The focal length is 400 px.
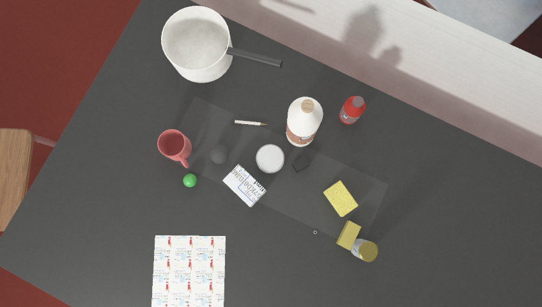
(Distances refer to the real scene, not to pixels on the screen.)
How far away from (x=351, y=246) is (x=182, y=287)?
0.506 m

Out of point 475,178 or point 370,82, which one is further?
point 370,82

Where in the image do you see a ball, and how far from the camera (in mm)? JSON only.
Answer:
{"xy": [190, 180], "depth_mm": 1179}

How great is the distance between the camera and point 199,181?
1.217 meters

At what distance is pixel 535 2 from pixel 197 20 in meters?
1.530

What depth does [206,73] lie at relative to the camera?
1189 millimetres

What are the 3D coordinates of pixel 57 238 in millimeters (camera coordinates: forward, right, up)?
(1198, -637, -253)

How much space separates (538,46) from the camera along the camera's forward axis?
2.237 m

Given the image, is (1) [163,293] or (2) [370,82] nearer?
(1) [163,293]

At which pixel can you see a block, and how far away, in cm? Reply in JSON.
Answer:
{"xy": [348, 235], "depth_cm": 114.8}

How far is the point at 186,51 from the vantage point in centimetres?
127.7

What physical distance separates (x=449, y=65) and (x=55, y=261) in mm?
1279

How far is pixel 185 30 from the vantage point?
4.204 ft

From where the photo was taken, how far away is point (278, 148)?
46.96 inches

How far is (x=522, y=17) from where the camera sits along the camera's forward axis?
5.838 ft

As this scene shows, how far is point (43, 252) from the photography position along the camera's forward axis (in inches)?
46.97

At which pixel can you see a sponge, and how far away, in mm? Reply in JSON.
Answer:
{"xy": [340, 199], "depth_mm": 1162}

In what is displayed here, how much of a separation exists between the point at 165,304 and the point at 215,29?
0.855 metres

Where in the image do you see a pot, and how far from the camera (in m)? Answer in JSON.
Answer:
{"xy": [202, 45], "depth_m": 1.279}

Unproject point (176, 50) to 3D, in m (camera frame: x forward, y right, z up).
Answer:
(1.278, -0.302, 0.327)
